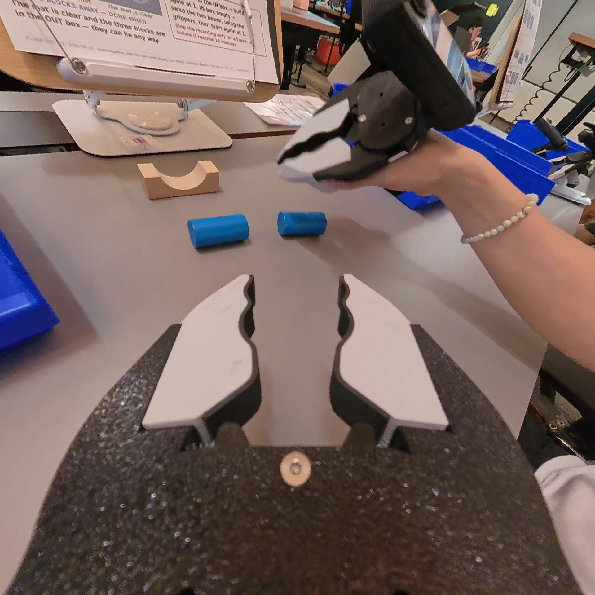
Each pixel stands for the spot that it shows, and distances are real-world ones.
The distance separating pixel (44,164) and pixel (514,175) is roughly eight hundred eighty-six millimetres.
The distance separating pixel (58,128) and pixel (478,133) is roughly one thousand millimetres.
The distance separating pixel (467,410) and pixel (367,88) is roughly two hundred seventy-four millimetres.
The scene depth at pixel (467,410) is sixty-three millimetres.
